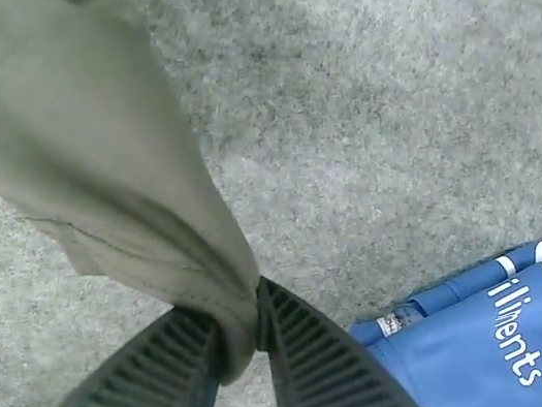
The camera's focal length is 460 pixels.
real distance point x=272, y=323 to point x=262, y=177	5.2 inches.
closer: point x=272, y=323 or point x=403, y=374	Point x=272, y=323.
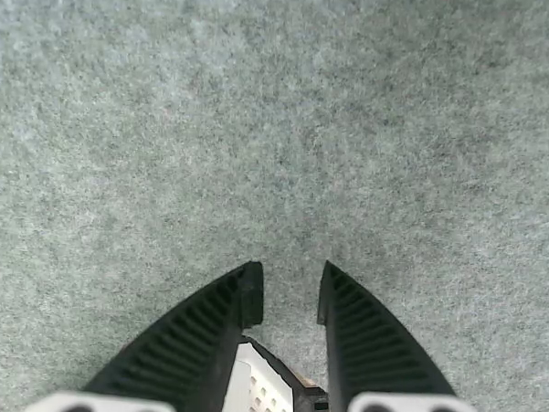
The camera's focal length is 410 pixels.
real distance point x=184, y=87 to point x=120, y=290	5.0 inches.
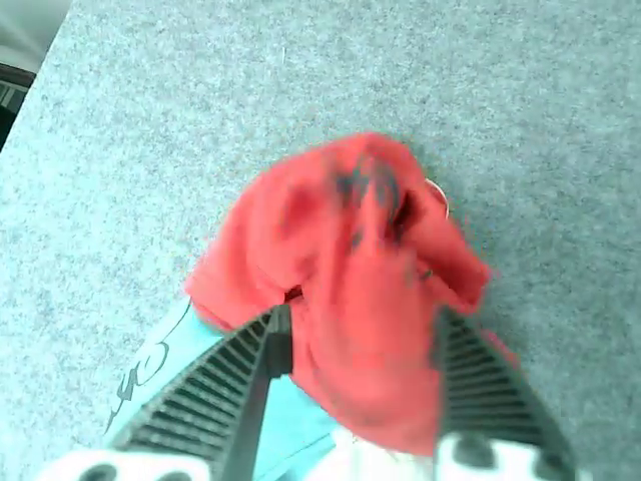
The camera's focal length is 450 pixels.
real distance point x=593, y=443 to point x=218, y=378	10.4 inches.
